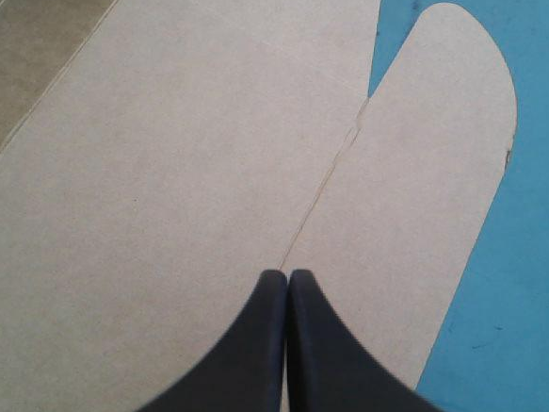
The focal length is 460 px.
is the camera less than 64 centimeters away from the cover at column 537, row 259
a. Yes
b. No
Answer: a.
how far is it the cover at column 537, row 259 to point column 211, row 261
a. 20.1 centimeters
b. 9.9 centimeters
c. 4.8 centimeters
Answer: a.
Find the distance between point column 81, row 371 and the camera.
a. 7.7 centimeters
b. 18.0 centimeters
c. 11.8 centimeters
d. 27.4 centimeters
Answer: d.
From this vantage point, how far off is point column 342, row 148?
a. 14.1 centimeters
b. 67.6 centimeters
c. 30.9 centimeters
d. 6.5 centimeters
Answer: c.
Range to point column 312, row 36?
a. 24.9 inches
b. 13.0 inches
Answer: b.
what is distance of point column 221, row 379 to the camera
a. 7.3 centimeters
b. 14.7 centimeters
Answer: a.
